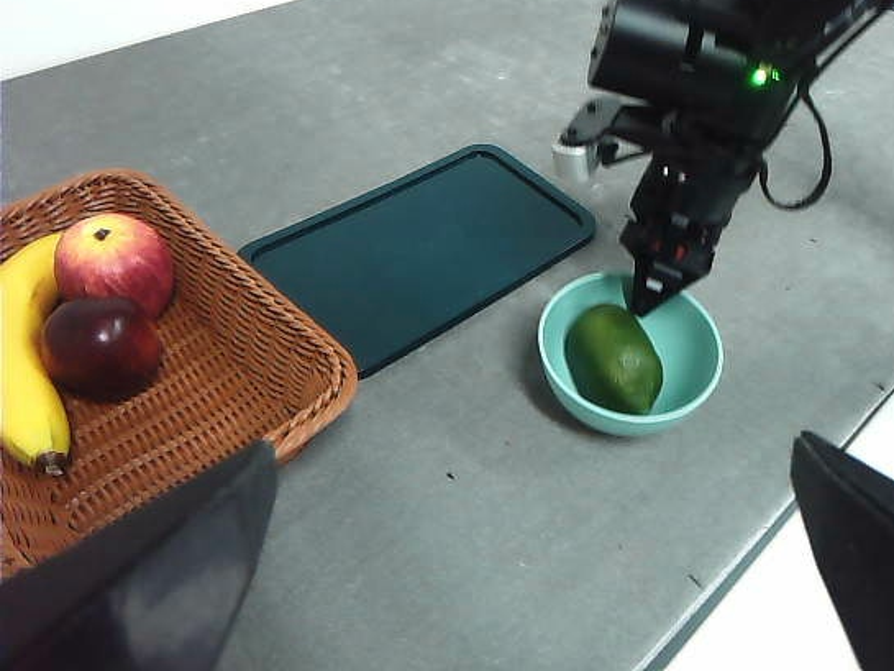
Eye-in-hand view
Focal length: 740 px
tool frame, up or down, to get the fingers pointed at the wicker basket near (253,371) In the gripper's own frame, pointing straight at the wicker basket near (253,371) requires the gripper to move down.
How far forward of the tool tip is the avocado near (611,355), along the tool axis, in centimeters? I'd say 33.4 cm.
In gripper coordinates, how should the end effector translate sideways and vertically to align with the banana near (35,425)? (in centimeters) To line the gripper up with the banana near (35,425) in its own frame, it should move 28.2 cm left and 15.3 cm down.
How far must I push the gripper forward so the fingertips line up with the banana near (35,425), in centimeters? Approx. 25.8 cm.
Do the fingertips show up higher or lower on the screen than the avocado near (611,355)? The fingertips are lower in the photo.
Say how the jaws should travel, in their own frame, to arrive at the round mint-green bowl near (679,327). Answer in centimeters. Move the gripper 9.8 cm right, 14.3 cm down and 36.9 cm forward.
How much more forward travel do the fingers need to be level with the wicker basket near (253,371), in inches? It's 13.3 in.
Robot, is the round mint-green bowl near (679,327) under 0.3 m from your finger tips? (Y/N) N
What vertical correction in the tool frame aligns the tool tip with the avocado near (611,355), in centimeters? In gripper coordinates, the vertical correction needed to align with the avocado near (611,355) is 14.7 cm down.
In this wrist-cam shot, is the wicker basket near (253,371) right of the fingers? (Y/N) N
